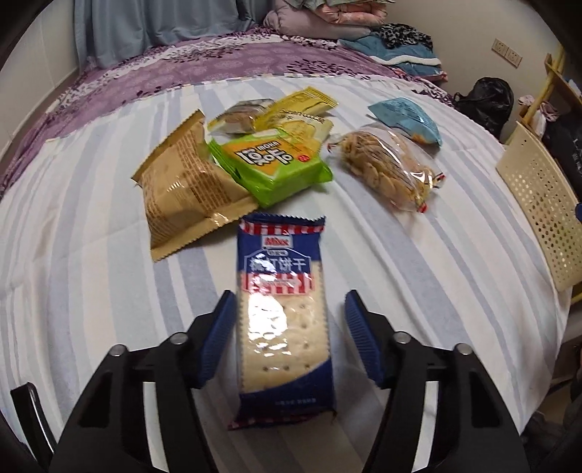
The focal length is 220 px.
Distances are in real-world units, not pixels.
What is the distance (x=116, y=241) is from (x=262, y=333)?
13.2 centimetres

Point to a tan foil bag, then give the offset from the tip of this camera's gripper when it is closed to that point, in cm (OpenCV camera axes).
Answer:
(178, 189), offset (-6.7, -6.5, -0.8)

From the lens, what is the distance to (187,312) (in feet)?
0.383

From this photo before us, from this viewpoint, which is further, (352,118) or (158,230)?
(352,118)

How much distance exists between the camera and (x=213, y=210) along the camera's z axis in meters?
0.128

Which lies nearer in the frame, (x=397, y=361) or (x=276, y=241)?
(x=397, y=361)

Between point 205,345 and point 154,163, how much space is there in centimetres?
14.7

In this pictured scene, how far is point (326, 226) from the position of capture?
156mm

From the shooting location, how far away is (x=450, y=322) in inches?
4.74

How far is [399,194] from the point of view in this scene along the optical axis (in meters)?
0.158

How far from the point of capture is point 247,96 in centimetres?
26.7

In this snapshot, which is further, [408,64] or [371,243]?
[408,64]

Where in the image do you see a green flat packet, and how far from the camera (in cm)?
(272,164), 14.4 cm

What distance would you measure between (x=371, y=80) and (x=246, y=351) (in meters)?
0.825

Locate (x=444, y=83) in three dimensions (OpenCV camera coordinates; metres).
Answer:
(0.895, -0.890, 0.814)

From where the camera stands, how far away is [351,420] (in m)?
0.091

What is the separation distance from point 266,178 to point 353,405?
0.147 meters

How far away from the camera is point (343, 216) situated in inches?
6.33

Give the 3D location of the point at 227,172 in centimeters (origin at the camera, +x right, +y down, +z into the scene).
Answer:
(-4.1, -4.5, 14.3)
